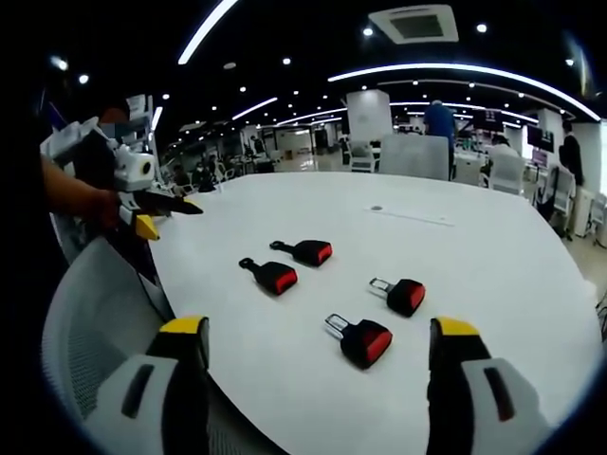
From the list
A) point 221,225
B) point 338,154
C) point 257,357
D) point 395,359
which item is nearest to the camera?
point 395,359

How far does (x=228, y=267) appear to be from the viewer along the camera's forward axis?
1.352ft

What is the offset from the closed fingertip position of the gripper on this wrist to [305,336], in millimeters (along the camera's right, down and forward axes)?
(-12, 75, 115)

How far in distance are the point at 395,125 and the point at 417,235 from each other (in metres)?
6.68

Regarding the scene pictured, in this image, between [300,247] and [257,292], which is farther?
[300,247]

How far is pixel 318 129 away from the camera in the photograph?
5889 mm

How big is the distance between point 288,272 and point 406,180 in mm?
881

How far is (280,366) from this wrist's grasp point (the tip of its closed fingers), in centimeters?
13.0

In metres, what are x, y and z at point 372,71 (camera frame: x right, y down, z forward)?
(1.432, -3.829, 3.461)

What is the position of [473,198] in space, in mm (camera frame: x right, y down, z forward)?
(678, -143, 630)

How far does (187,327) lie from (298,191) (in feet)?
2.98

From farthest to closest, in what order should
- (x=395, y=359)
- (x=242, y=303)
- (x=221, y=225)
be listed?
(x=221, y=225) → (x=242, y=303) → (x=395, y=359)

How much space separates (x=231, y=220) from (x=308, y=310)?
53.3 centimetres

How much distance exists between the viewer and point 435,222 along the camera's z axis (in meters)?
0.49

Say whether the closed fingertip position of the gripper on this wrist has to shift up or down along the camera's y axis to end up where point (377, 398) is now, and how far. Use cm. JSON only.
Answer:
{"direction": "down", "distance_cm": 11.0}

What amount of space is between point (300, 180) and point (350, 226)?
75.7cm

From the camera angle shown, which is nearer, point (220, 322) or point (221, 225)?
point (220, 322)

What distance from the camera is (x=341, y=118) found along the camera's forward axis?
18.628ft

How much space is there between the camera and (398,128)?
18.002 ft

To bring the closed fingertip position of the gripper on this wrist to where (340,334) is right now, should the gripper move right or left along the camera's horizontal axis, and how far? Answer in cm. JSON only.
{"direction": "right", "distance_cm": 3.3}

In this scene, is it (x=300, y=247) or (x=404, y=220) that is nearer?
(x=300, y=247)

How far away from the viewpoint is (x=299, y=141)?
6.09 m

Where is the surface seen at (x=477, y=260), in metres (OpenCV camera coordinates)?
(0.342, 0.057, 0.307)

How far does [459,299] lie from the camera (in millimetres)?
240

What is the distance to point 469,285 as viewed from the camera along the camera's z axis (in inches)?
10.10

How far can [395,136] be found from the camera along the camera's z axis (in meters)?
1.12

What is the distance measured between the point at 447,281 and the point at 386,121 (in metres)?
6.18
